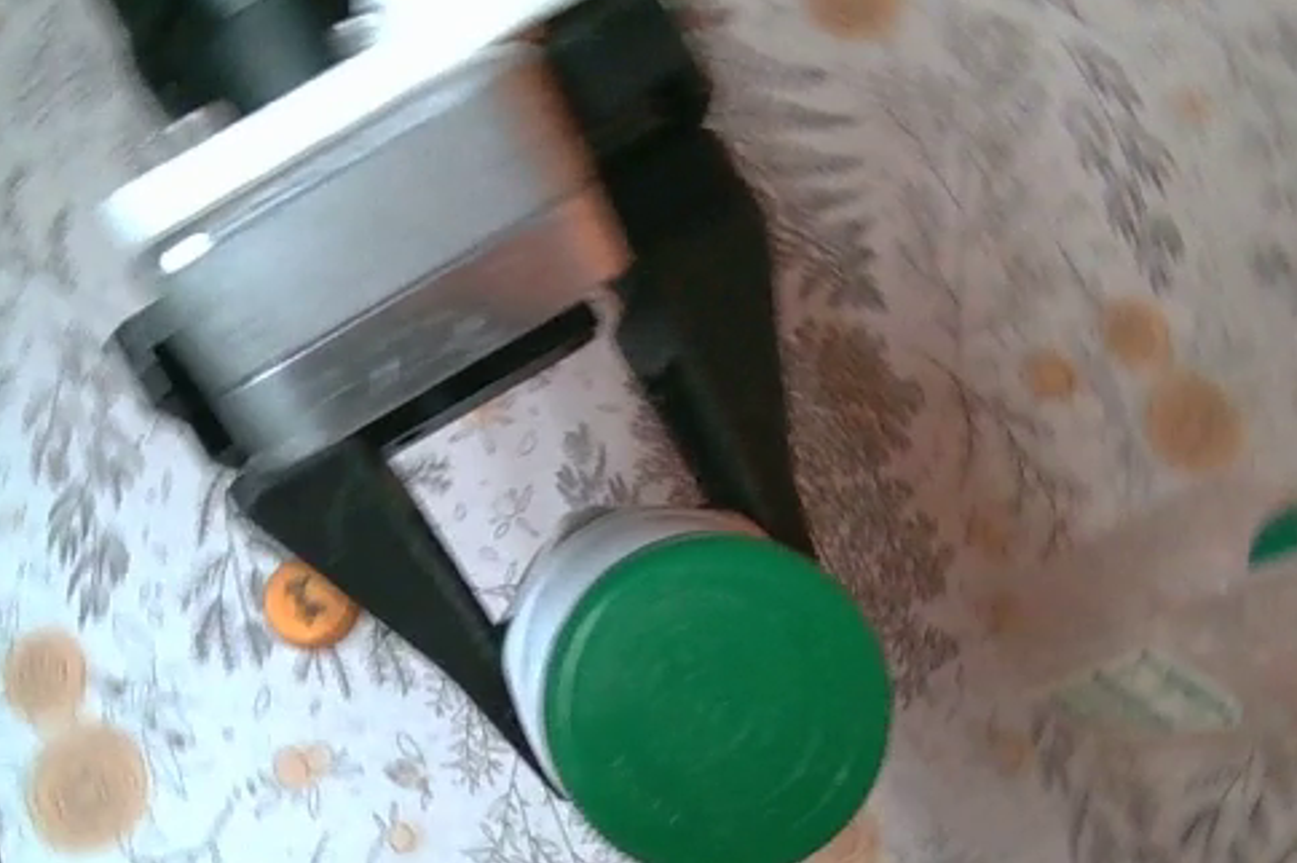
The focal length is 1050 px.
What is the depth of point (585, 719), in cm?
11.4
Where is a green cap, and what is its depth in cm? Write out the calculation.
Pixel: (719, 695)
Edges: (561, 629), (872, 784)
Size in the image = √((872 − 561)² + (784 − 629)²) = 347 px
Physical size ≈ 3.9 cm
Depth = focal length × physical size ÷ size in the image = 1050 × 3.9 ÷ 347 = 11.8 cm
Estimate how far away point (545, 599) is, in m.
0.15
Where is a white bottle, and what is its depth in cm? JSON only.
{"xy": [1247, 607], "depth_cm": 25.0}
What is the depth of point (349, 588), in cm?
16.1
